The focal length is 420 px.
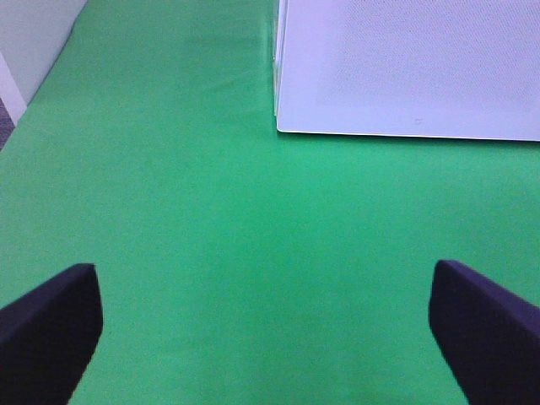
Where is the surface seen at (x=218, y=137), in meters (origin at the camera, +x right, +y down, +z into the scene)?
(-0.065, -0.061, 0.544)

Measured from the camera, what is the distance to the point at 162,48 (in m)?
0.68

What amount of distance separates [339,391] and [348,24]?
13.66 inches

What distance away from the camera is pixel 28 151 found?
0.52 m

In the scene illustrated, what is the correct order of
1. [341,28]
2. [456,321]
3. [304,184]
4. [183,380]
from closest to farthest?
1. [456,321]
2. [183,380]
3. [341,28]
4. [304,184]

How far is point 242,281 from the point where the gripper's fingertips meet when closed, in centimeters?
29.1

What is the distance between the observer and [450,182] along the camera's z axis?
500 millimetres

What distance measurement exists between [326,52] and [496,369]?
0.41 metres

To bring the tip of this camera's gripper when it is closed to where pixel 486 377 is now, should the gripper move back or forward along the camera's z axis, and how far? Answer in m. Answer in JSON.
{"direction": "back", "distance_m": 0.024}

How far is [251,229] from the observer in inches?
17.56

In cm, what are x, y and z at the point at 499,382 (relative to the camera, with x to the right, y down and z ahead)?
(5.0, 4.3, 9.1)

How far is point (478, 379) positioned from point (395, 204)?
387mm

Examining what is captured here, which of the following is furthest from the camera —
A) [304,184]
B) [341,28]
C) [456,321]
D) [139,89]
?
[139,89]

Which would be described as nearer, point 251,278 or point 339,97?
point 251,278

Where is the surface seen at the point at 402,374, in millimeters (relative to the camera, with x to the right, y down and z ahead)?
(112, 159, 351)

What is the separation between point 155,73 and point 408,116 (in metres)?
0.37

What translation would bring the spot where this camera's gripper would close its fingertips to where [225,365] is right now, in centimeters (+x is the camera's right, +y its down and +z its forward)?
(-3.6, 12.0, 23.0)

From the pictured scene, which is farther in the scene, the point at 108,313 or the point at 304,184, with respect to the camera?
the point at 304,184

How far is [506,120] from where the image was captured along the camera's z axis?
1.715ft

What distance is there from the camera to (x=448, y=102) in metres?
0.50

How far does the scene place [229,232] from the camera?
1.453ft

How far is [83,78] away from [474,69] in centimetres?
52.6

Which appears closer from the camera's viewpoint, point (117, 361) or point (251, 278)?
point (117, 361)

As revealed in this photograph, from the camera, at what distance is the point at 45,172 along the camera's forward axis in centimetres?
49.3

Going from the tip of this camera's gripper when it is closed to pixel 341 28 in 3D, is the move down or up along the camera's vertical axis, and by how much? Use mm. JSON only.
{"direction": "up", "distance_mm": 194}

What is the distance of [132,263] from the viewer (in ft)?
1.36

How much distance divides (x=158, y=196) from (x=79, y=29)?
0.42 m
